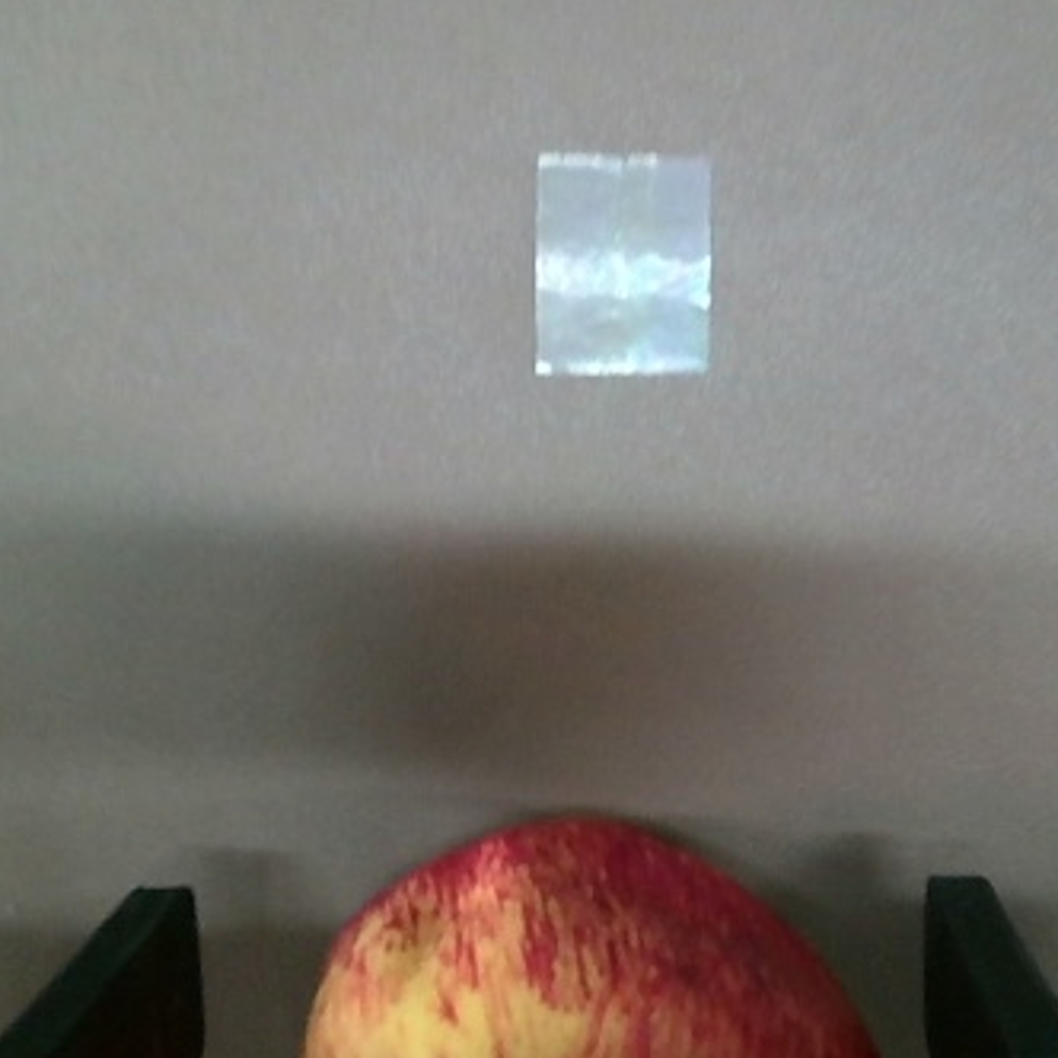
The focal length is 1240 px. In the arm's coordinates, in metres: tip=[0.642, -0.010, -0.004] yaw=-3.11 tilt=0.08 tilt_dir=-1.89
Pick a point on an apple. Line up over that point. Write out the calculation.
Apple: pixel (591, 1018)
Going straight down, the gripper lands at: (569, 910)
Error right in the picture ≈ 0.003 m
Error up in the picture ≈ 0.009 m (as if seen from straight overhead; perspective puts the point's pixel below the landing spot)
Picture right, in the arm's axes = (cos(yaw), sin(yaw)) = (cos(-3.11), sin(-3.11)) = (-1.000, -0.032)
Picture up, in the arm's axes = (-sin(yaw), cos(yaw)) = (0.032, -1.000)
Move = error right × picture right + error up × picture up = 0.003 × (-1.000, -0.032) + 0.009 × (0.032, -1.000) = (-0.003, -0.009) m
New position = tip + move = (0.642, -0.010) + (-0.003, -0.009) = (0.639, -0.019) m
Distance to move = √((-0.003)² + (-0.009)²) = 0.009 m
Lined up already (within 0.02 m)? 0.009 < 0.02, so yes
